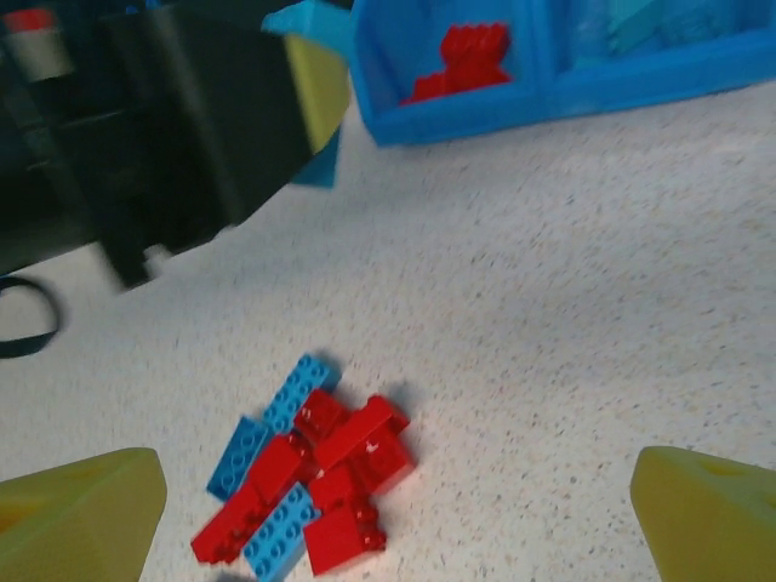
[request] Which is nearer to bumping into the top border of the picture: the red lego at (x=343, y=536) or the blue brick at (x=311, y=375)?
[reply] The blue brick.
[request] From the camera's view, which side of the gripper is the light-blue studded plastic brick at (x=251, y=435) on, left or right?
[reply] Left.
[request] If y coordinates were measured upward from the bottom edge of the photo, which of the light-blue studded plastic brick at (x=251, y=435) or the red lego at (x=343, y=536) would have the larger y?
[reply] The light-blue studded plastic brick.
[request] Suppose the blue brick at (x=311, y=375) stays put and the gripper edges left from the camera's view. Does the gap between them shrink?
[reply] Yes.
[request] Turn this photo upside down. Is the gripper then to the left or right of the light-blue studded plastic brick at (x=251, y=435)?
[reply] Left.
